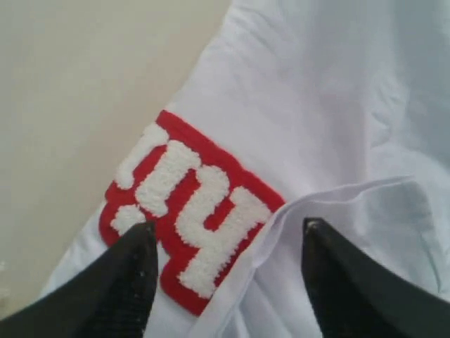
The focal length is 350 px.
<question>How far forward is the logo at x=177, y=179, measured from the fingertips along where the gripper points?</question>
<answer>82 mm</answer>
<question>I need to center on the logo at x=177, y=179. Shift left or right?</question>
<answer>left</answer>
